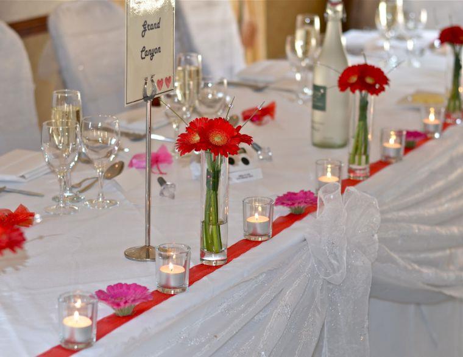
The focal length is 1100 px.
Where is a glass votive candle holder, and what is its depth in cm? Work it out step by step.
Location: (77, 320)
Edge pixels: (76, 349), (78, 290)
Apparent size = √((78 - 76)² + (349 - 290)²) = 59 px
Actual size ≈ 7.5 cm
Distance from the camera = focal length · actual size / apparent size = 1100 · 7.5 / 59 = 139.8 cm
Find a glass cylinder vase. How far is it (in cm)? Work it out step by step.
Location: (214, 208)
Edge pixels: (213, 155), (213, 264)
Apparent size = 264 - 155 = 109 px
Actual size ≈ 16.2 cm
Distance from the camera = focal length · actual size / apparent size = 1100 · 16.2 / 109 = 163.5 cm
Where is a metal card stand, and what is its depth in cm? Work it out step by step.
Location: (147, 247)
Edge pixels: (142, 259), (153, 75)
Apparent size = √((153 - 142)² + (259 - 75)²) = 184 px
Actual size ≈ 28.1 cm
Distance from the camera = focal length · actual size / apparent size = 1100 · 28.1 / 184 = 168.0 cm
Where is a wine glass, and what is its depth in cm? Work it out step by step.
Location: (72, 114)
Edge pixels: (66, 89), (69, 201)
Apparent size = √((69 - 66)² + (201 - 89)²) = 112 px
Actual size ≈ 21.2 cm
Distance from the camera = focal length · actual size / apparent size = 1100 · 21.2 / 112 = 208.2 cm
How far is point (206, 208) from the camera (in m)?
1.619
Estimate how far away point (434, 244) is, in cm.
206.2
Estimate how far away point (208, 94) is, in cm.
235.8
